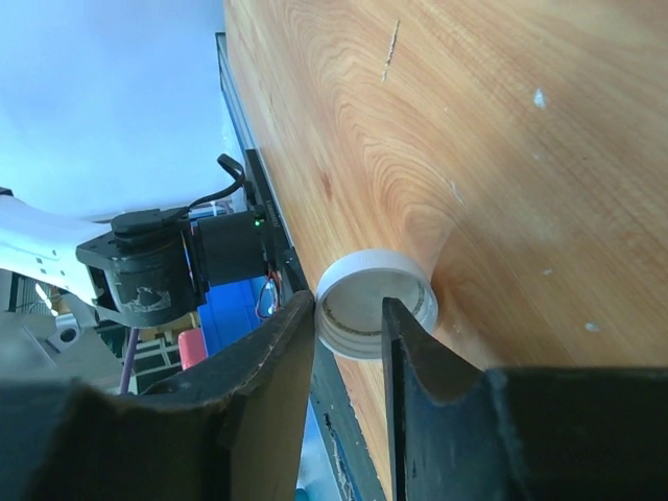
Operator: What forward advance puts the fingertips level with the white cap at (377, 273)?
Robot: 0.3 in.
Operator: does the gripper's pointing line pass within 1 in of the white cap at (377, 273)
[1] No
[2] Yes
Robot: 2
